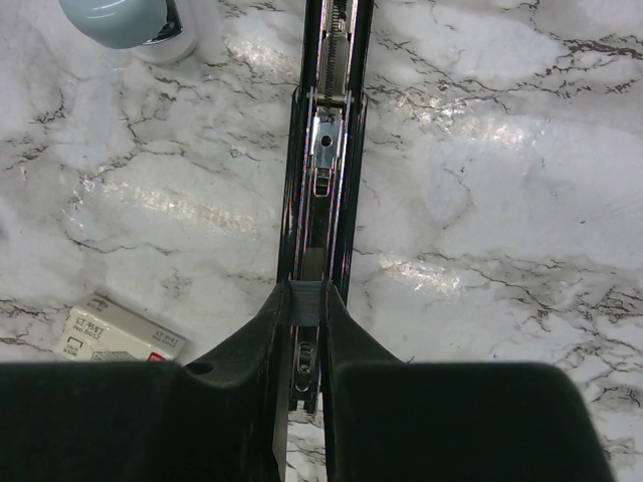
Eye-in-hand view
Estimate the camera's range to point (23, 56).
16.8 centimeters

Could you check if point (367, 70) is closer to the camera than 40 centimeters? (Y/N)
Y

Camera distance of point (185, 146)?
17.8 centimeters

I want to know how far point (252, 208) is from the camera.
18.6 centimeters

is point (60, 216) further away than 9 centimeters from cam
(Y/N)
Y

